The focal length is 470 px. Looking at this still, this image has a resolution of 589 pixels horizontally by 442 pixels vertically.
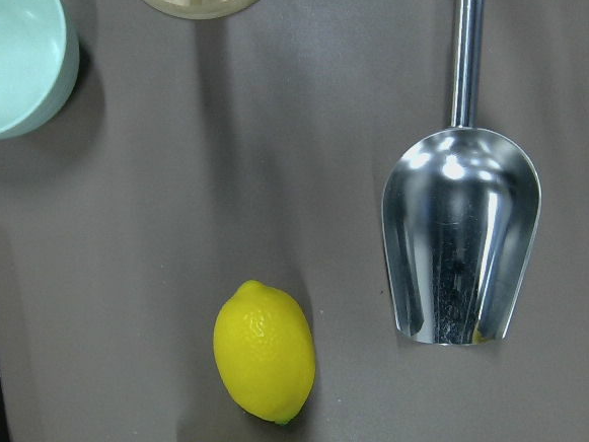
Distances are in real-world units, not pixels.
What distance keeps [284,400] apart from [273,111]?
207 mm

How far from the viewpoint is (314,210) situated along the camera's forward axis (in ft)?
1.151

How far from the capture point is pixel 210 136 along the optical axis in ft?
1.187

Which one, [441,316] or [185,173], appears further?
[185,173]

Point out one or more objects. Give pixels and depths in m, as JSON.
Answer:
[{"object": "lemon", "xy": [264, 350], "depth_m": 0.285}, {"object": "metal scoop", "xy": [463, 242], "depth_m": 0.309}]

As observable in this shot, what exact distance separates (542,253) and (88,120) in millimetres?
357

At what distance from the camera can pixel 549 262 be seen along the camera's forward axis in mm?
332

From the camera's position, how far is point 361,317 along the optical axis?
343 millimetres

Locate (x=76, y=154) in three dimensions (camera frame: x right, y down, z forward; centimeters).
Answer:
(-17.4, -5.3, 37.1)

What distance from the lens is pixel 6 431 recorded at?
363 mm

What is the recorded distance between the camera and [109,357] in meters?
0.360

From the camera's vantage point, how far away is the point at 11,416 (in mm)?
364

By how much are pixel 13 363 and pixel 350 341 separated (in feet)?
0.873

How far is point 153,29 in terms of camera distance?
37.1 cm

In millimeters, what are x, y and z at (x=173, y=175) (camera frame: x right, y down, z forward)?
(-94, -35, 363)

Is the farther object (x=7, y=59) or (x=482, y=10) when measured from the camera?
(x=7, y=59)

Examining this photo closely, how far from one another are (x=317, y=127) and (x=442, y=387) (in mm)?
209

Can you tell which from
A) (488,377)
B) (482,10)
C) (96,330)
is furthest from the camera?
(96,330)
